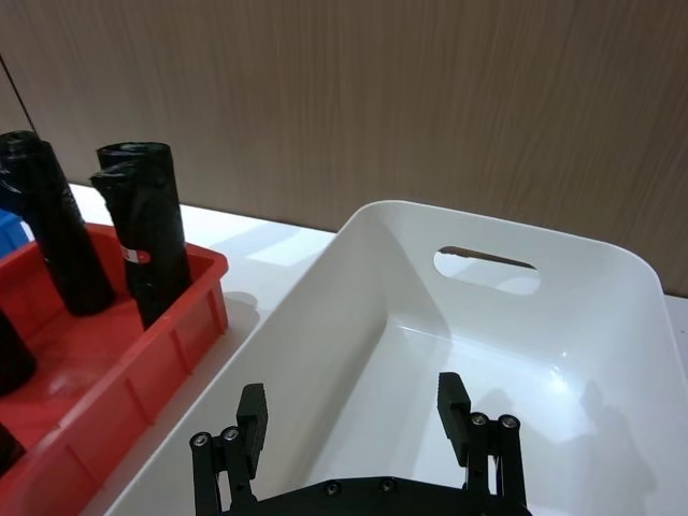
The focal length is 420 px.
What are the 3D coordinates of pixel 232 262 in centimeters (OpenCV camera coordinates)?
(-11.8, 0.5, 45.6)

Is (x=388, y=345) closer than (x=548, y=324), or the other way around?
(x=548, y=324)

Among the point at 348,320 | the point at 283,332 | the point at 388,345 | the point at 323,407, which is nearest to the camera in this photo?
the point at 283,332

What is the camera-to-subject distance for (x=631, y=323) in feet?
0.86

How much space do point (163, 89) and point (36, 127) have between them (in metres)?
0.24

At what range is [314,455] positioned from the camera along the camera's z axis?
28.4cm

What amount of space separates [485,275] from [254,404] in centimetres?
33.5

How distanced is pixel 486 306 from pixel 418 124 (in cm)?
18.0

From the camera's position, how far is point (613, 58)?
0.32 metres

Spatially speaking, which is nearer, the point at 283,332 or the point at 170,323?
the point at 283,332

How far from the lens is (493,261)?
0.45 m

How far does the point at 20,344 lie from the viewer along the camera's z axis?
32.0 centimetres

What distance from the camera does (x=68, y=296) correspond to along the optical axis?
0.37 meters

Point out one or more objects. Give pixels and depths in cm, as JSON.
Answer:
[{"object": "red tray", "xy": [162, 334], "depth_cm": 28.0}, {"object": "white box", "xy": [484, 230], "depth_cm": 30.6}]

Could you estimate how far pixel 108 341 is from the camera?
0.36m

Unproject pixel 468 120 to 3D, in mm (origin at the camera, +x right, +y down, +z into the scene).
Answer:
(113, -124, 379)

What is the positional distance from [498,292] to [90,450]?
0.29m

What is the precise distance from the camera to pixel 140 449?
0.28 m
